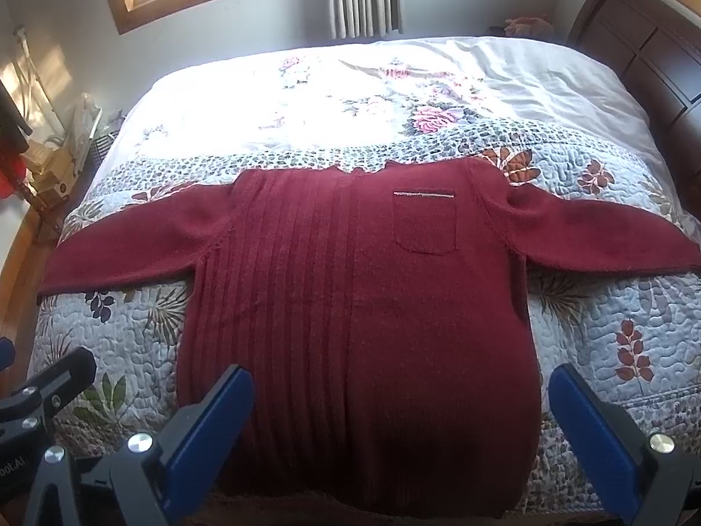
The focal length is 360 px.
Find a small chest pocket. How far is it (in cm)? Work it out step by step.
Location: (424, 217)
Edges: (393, 222), (456, 222)
Apparent size = 456 − 393 = 63 px
Actual size ≈ 8.9 cm
Depth = focal length × actual size ÷ apparent size = 360 × 8.9 ÷ 63 = 50.9 cm
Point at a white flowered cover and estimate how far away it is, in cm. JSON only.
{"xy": [661, 346], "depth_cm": 44.7}
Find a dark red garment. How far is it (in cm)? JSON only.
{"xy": [369, 301], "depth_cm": 43.0}
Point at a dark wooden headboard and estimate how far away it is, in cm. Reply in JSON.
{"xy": [654, 46], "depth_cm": 86.6}
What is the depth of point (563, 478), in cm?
43.0
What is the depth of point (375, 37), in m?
1.636
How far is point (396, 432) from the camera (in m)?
0.383
